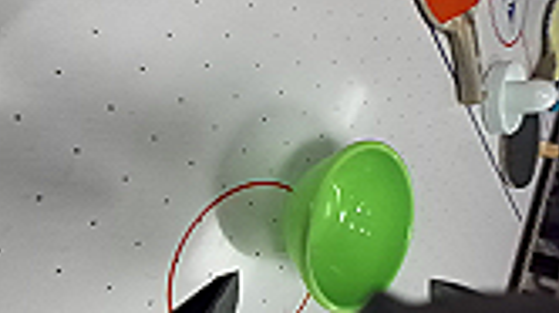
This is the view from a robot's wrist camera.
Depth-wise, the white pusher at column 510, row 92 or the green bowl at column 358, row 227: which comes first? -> green bowl
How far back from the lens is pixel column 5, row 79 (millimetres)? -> 132
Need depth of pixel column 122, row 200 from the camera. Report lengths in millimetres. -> 163
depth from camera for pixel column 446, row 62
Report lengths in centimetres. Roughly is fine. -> 36
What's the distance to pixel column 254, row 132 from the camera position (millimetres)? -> 209
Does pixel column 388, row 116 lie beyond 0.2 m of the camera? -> yep
